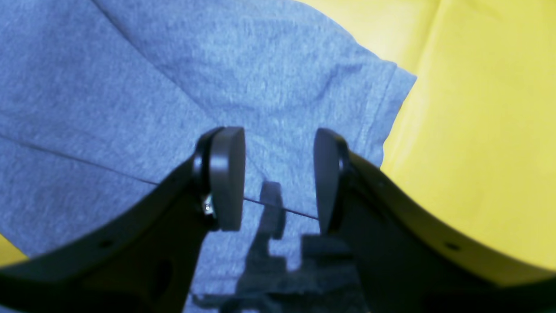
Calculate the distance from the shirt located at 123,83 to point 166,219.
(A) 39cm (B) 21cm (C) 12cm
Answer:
B
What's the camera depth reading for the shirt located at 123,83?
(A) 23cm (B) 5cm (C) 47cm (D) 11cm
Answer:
A
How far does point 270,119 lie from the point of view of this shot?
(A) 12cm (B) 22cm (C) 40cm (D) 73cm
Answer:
B
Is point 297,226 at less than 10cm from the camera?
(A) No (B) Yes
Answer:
A
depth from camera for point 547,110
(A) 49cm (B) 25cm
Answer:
B
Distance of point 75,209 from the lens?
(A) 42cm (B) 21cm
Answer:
B
